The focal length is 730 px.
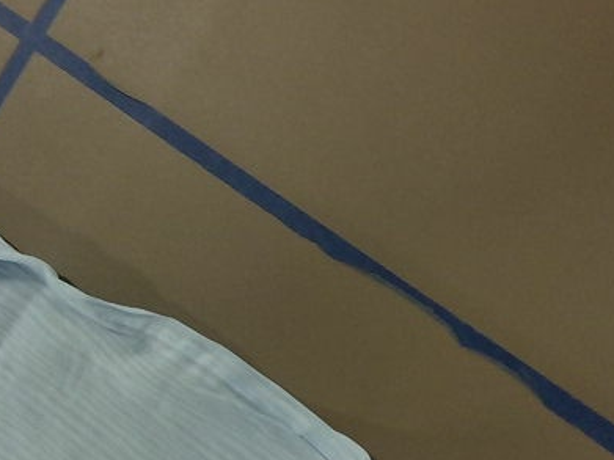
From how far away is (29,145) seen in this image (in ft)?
1.180

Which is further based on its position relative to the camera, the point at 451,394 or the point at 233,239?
the point at 233,239

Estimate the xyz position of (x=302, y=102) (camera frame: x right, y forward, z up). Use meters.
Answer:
(-0.003, 0.337, 0.058)

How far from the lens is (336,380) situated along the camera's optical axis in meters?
0.320

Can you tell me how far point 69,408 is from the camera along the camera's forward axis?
334mm

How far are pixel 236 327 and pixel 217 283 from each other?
0.073 feet

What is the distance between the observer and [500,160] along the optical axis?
1.047 feet

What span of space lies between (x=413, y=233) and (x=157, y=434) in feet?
0.484

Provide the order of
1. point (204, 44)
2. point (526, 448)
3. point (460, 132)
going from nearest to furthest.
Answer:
point (526, 448)
point (460, 132)
point (204, 44)

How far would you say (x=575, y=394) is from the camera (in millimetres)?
302

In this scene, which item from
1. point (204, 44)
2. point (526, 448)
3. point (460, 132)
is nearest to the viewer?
point (526, 448)

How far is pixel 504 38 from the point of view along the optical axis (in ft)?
1.068

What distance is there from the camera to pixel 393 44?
33.3 cm

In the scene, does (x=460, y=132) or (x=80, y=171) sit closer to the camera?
(x=460, y=132)

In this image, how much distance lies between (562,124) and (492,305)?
80 mm

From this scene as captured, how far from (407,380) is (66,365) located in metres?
0.160

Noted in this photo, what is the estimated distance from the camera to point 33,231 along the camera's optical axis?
354mm

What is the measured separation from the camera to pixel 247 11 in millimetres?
347

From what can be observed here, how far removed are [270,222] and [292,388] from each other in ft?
0.250

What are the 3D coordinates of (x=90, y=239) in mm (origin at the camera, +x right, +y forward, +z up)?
(-106, 348, -4)

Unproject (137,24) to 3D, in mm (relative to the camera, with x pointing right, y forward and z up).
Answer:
(-83, 357, 100)

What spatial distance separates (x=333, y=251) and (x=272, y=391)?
6.8 cm

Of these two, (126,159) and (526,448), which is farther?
(126,159)
